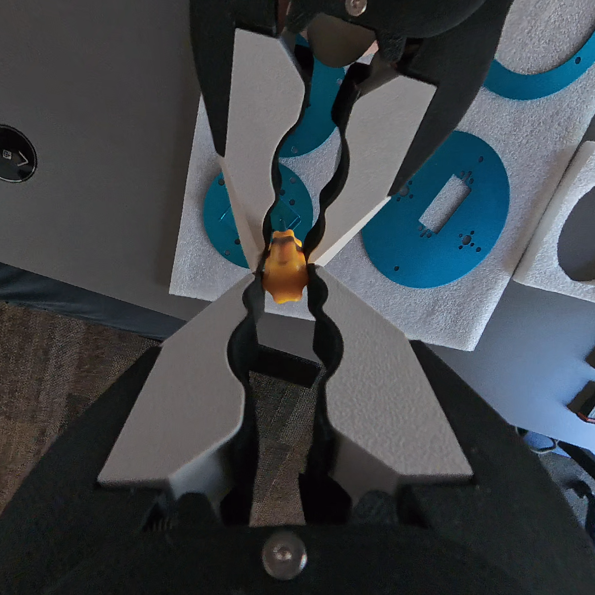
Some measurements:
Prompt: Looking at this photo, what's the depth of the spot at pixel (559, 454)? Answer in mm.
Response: Close to 1449 mm.

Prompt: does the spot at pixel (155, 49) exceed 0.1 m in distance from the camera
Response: Yep

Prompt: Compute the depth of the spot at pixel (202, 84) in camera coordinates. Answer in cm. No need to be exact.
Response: Approximately 12 cm.

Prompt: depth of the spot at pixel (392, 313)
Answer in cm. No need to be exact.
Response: Its depth is about 32 cm.

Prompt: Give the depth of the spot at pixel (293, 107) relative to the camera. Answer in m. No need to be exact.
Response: Depth: 0.13 m.

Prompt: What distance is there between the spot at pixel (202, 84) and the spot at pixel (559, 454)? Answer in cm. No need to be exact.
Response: ~185 cm

